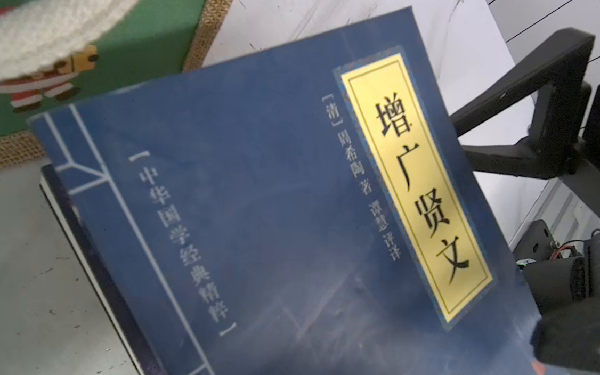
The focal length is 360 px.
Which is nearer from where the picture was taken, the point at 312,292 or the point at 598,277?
the point at 312,292

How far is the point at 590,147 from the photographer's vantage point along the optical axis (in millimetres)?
171

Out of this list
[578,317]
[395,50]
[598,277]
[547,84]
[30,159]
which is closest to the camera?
[578,317]

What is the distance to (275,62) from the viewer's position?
11.3 centimetres

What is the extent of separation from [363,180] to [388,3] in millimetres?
327

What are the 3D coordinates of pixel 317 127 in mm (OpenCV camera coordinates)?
(6, -17, 115)

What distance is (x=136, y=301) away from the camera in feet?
0.272

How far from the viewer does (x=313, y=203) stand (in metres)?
0.109

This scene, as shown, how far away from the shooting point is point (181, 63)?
0.218 m

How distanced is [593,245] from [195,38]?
0.353m

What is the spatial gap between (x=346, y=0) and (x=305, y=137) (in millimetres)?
284

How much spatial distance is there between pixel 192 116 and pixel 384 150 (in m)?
0.064

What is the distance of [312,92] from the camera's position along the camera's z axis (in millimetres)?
117

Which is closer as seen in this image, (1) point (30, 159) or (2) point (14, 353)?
(2) point (14, 353)

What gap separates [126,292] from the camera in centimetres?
8.2

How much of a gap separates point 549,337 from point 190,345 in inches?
3.67

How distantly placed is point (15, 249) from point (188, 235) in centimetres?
14.4

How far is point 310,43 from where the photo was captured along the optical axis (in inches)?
4.74

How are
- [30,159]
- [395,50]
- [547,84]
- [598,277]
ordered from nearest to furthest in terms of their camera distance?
1. [395,50]
2. [547,84]
3. [30,159]
4. [598,277]

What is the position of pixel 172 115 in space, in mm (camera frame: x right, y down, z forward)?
(-32, -17, 95)

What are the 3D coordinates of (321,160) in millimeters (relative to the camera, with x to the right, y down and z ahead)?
(7, -7, 113)

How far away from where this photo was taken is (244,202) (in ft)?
0.325
